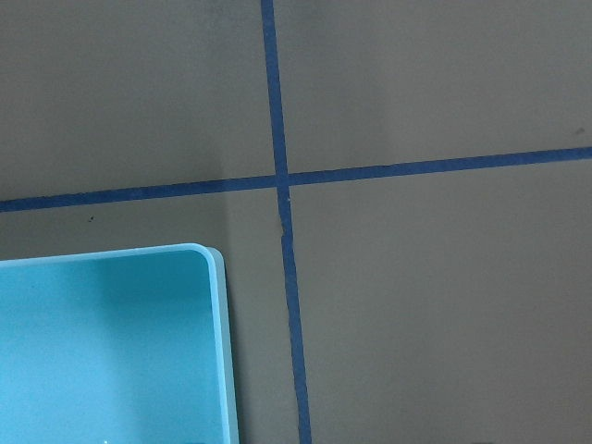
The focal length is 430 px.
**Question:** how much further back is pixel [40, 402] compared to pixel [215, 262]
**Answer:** approximately 9.1 centimeters

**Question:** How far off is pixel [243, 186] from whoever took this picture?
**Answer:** approximately 35.7 centimeters

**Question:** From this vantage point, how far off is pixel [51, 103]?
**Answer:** approximately 35.0 centimeters

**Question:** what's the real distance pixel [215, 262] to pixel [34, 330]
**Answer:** approximately 19.9 centimeters

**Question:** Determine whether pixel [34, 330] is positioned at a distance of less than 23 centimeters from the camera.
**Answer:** no

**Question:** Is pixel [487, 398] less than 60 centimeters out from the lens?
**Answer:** yes

